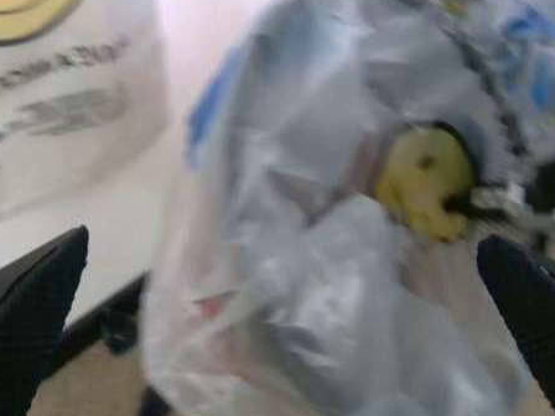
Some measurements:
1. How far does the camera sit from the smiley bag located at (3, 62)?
36.3 cm
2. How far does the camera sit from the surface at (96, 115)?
45.1 cm
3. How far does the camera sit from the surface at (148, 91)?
49.1 cm
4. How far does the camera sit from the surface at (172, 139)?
55.9 cm
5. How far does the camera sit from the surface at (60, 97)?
41.4 cm
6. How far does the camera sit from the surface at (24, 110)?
39.4 cm
